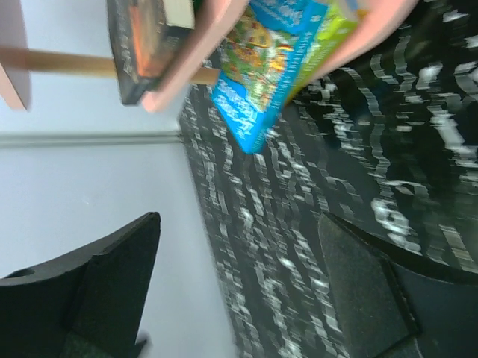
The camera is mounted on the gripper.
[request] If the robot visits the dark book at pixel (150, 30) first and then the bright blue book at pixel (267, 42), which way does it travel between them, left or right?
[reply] Right
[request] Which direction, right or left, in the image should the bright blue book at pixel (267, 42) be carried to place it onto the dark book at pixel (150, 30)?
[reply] Left
